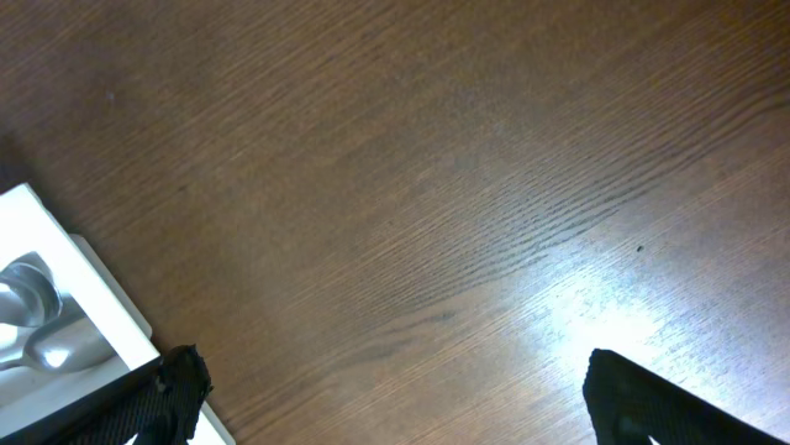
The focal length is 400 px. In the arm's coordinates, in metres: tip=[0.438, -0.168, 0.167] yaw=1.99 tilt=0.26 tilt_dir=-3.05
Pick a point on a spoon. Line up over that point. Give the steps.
Spoon: pixel (67, 346)
Spot straight below the gripper: (369, 226)
Error right in the picture: about -0.189 m
Error up in the picture: about -0.071 m
Picture right, in the arm's axes = (cos(yaw), sin(yaw)) = (cos(1.99), sin(1.99)) = (-0.407, 0.913)
Picture up, in the arm's axes = (-sin(yaw), cos(yaw)) = (-0.913, -0.407)
Move = error right * picture right + error up * picture up = -0.189 * (-0.407, 0.913) + (-0.071) * (-0.913, -0.407) = (0.142, -0.144) m
Goal = tip + move = (0.438, -0.168) + (0.142, -0.144) = (0.580, -0.312) m
Length of the move = sqrt(0.142^2 + (-0.144)^2) = 0.202 m
Already lined up (within 0.02 m)? 0.202 >= 0.02, so no
